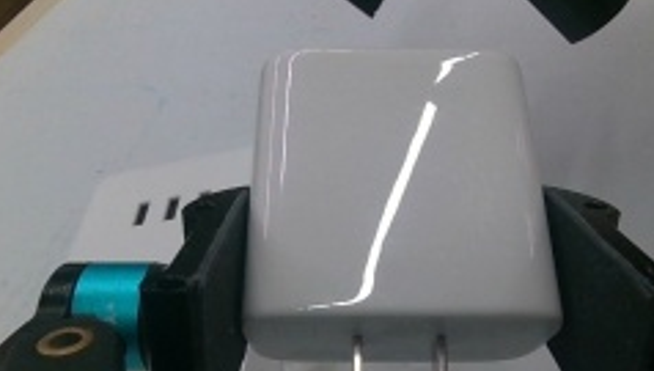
[request] Under 20cm from the camera, the surface at [589, 267]?
1: Yes 2: No
[reply] 1
[request] Quick one: depth of the surface at [446, 295]?
1: 19cm 2: 9cm 3: 2cm 4: 4cm
[reply] 2
[request] Would you say the surface at [647, 34] sits under 37cm away from the camera?
1: Yes 2: No
[reply] 1
[request] What's the range from the camera to the surface at [59, 207]?
1: 149cm 2: 69cm 3: 322cm 4: 32cm
[reply] 4
[request] How far from the camera would you say the surface at [427, 20] is?
1: 35cm 2: 25cm
[reply] 1
[request] Say how far the surface at [446, 295] is from the surface at [59, 207].
1: 28cm 2: 47cm
[reply] 1
